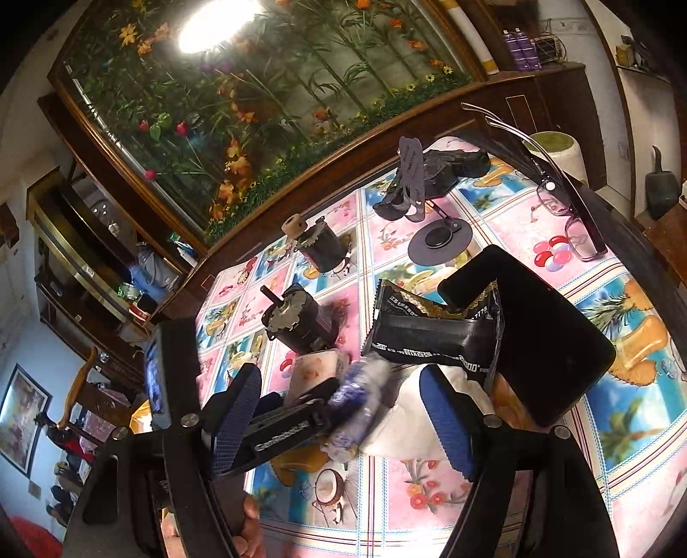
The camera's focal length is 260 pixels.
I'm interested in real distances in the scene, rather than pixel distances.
What is the distance between point (141, 191) and point (157, 396), measured point to point? -> 167.2 cm
Give the depth of point (498, 100) relative to the camera. -> 79.3 cm
Along the viewing direction, how far away is point (506, 310)? -> 17.9 cm
Is the distance from the camera to point (141, 191) smaller than the distance from the camera to point (286, 478)? -> no
